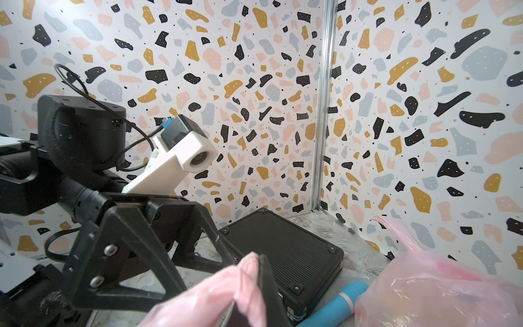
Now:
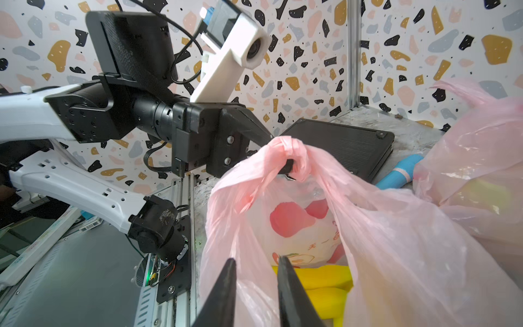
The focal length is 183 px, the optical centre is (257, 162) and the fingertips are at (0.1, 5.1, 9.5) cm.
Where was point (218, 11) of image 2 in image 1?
[174, 123]
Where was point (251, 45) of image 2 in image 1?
[195, 156]
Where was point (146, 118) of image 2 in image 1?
[70, 196]
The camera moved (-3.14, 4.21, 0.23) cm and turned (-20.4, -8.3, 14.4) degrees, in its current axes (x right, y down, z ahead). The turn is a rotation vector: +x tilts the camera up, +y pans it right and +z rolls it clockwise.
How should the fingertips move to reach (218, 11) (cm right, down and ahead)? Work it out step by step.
Match in image 1: (174, 123)
Lens distortion: small, but non-square pixels can throw off triangulation
Depth ≈ 15.3 cm
Right of the camera ≈ -3.3 cm
Down from the camera ≈ -11.8 cm
Offset = (right, down, depth) − fingertips = (-3.3, -11.8, 15.3) − (0.1, 5.1, 9.5) = (-3.4, -16.9, 5.8) cm
Would closing now pinch that exact spot? no
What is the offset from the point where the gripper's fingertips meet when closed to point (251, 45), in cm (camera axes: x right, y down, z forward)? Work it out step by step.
Match in image 1: (195, 156)
Lens distortion: small, but non-square pixels can throw off triangulation
Depth ≈ 15.7 cm
Right of the camera ≈ -0.5 cm
Down from the camera ≈ -9.3 cm
Offset = (right, down, depth) − fingertips = (-0.5, -9.3, 15.7) − (0.1, 5.1, 9.5) = (-0.6, -14.4, 6.2) cm
Would closing now pinch that exact spot? no
